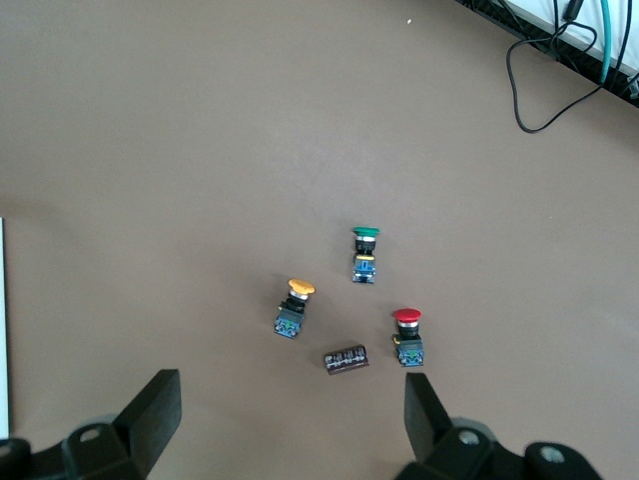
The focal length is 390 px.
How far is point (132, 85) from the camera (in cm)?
56.6
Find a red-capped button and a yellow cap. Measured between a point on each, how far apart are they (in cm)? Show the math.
Red-capped button: pixel (404, 315), depth ≈ 55.7 cm
Yellow cap: pixel (301, 287), depth ≈ 54.9 cm
Difference across the image ≈ 15.5 cm
Depth difference = 55.7 − 54.9 = 0.8 cm
Distance = √(difference across the image² + depth difference²) = √(15.5² + 0.8²) = 15.5 cm
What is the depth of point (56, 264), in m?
0.58
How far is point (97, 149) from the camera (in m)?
0.57
